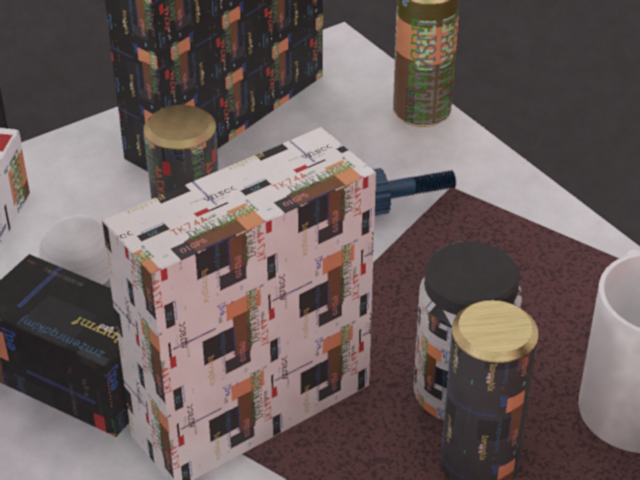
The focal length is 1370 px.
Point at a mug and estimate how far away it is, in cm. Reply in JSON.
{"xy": [615, 358], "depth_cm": 89.8}
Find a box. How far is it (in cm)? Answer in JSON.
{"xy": [62, 343], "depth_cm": 92.3}
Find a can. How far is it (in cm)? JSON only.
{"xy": [488, 391], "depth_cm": 84.3}
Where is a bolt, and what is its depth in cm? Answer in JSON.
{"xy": [408, 187], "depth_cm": 112.2}
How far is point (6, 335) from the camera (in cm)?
94.9
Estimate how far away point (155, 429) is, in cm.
89.9
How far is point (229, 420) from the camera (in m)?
0.91
